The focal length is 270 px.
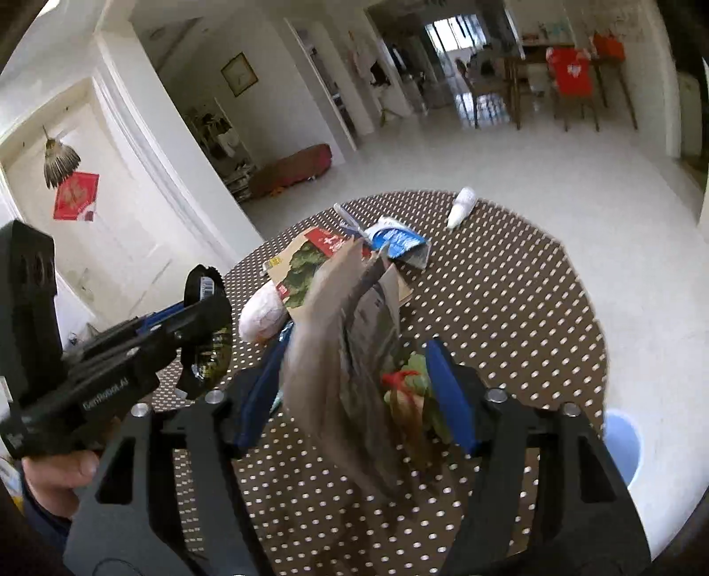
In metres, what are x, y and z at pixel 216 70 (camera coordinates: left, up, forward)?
(1.948, 2.853, 2.654)

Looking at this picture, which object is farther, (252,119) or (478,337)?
(252,119)

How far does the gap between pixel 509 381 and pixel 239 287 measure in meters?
0.408

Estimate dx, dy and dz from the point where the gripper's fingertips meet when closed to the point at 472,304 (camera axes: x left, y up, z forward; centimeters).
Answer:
(-10.0, 1.0, 9.2)

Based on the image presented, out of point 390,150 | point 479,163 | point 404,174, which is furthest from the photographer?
point 390,150

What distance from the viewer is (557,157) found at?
59.79 inches

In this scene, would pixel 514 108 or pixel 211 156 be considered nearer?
pixel 514 108

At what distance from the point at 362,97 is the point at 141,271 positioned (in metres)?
3.845

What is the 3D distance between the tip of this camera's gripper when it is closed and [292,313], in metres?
0.119

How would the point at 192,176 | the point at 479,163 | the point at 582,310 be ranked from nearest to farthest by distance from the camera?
the point at 582,310 < the point at 192,176 < the point at 479,163

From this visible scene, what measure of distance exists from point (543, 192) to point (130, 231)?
270.5 cm

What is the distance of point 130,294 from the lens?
138.2cm

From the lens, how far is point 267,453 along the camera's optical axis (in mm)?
196

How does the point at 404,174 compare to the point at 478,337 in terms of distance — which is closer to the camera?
the point at 478,337

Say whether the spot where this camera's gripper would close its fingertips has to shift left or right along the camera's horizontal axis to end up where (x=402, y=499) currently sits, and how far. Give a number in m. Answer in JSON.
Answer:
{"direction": "right", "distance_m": 0.030}

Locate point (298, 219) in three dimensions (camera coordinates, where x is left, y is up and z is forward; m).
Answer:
(0.521, 0.513, 2.467)

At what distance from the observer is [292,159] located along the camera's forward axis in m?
3.224

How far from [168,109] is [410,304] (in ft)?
6.818

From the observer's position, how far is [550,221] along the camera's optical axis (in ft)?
3.792

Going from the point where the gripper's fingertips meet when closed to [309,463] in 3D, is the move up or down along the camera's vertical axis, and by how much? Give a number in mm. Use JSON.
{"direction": "down", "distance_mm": 115}

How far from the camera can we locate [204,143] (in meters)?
3.514

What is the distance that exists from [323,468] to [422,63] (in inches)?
218.95

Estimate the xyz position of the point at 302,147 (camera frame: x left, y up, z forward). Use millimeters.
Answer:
(693, 1673, 3286)

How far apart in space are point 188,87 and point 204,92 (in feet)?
1.276

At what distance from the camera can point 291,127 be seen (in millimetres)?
3110

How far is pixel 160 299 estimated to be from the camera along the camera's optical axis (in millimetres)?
1572

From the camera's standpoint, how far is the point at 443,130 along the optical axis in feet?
8.947
